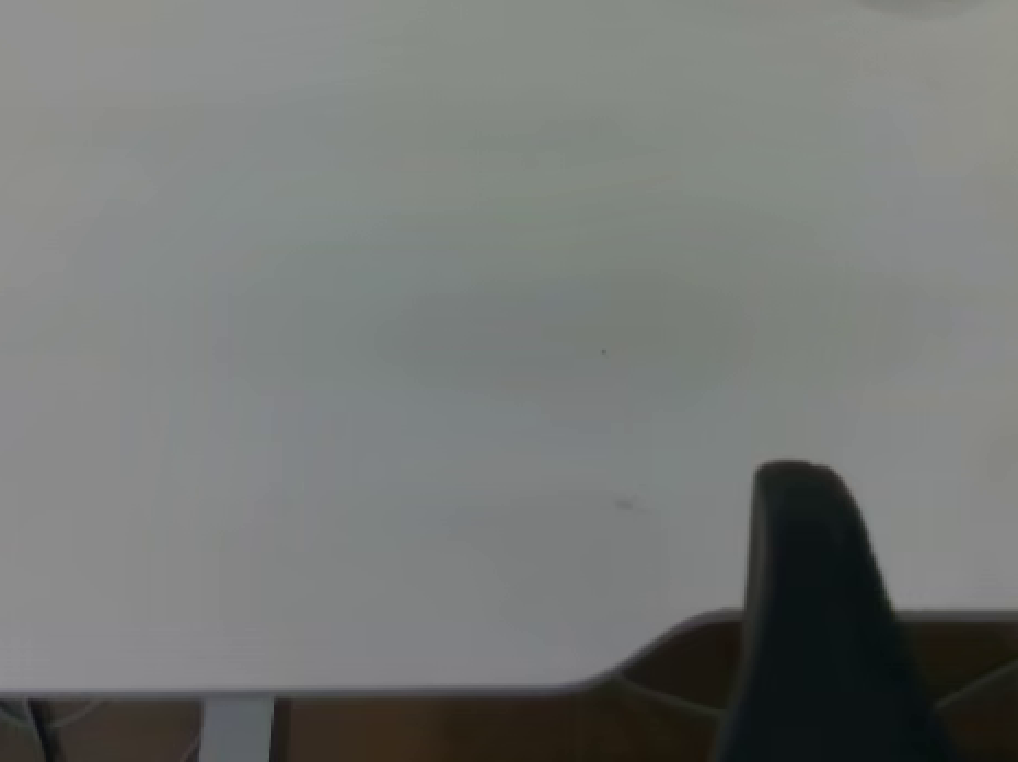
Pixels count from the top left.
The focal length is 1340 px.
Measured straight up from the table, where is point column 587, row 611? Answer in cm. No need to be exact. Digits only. 0
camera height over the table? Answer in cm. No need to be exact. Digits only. 48
